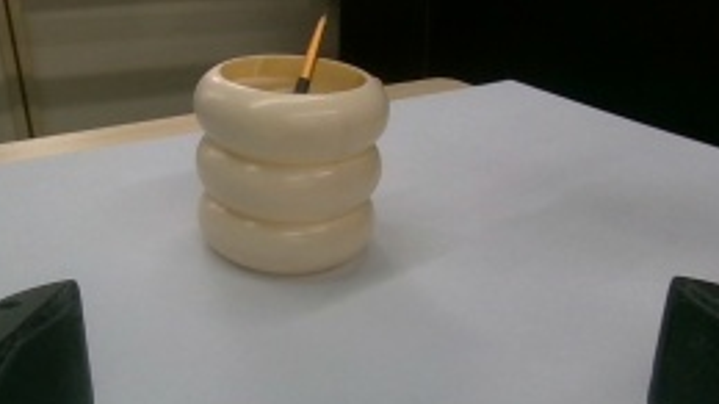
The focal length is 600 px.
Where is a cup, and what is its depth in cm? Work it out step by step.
Pixel: (286, 153)
Opposite edges: (197, 164), (380, 164)
Size in pixels = 380 - 197 = 183 px
True size ~ 9.6 cm
Distance = focal length * true size / size in pixels = 600 * 9.6 / 183 = 31.5 cm
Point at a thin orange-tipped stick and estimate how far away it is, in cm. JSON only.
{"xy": [316, 40], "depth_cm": 34.0}
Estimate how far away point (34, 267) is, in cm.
32.2
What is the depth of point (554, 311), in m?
0.317
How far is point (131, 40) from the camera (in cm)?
156.3
